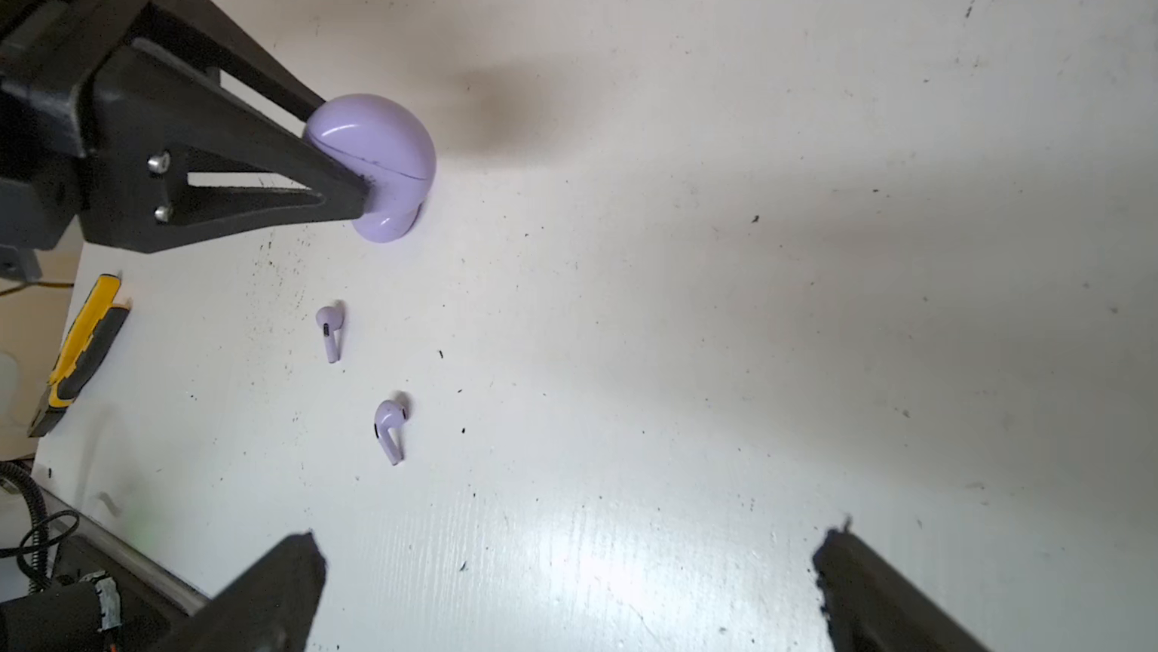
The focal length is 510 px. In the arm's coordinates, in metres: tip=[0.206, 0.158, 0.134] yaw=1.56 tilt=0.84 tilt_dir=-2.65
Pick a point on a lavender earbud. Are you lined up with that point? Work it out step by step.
Lavender earbud: at (366, 131)
Going straight down, the gripper lands at: (711, 479)
Offset right in the image ≈ -0.093 m
Offset up in the image ≈ 0.119 m
Image right, in the arm's axes = (cos(yaw), sin(yaw)) = (cos(1.56), sin(1.56)) = (0.011, 1.000)
Image up, in the arm's axes = (-sin(yaw), cos(yaw)) = (-1.000, 0.011)
Move = offset right * image right + offset up * image up = -0.093 * (0.011, 1.000) + 0.119 * (-1.000, 0.011) = (-0.120, -0.092) m
Target = tip + move = (0.206, 0.158) + (-0.120, -0.092) = (0.086, 0.066) m
Length of the move = sqrt((-0.120)^2 + (-0.092)^2) = 0.151 m
Lined up (within 0.02 m)? 0.151 >= 0.02, so no
